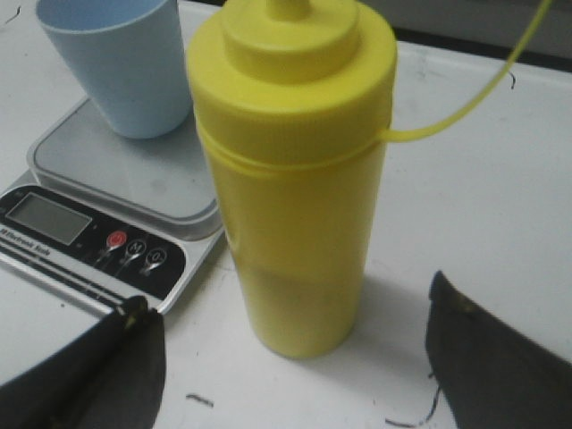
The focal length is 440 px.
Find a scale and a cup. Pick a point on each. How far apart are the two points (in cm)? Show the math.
Scale: at (110, 219), depth ≈ 27.2 cm
Cup: at (121, 48), depth ≈ 22.9 cm
Gap in the image plane ≈ 9.3 cm
Depth gap = 27.2 − 22.9 = 4.3 cm
Straight-line distance = √(gap in the image plane² + depth gap²) = √(9.3² + 4.3²) = 10.2 cm
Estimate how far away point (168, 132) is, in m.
0.295
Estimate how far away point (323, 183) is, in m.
0.131
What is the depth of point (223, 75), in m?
0.120
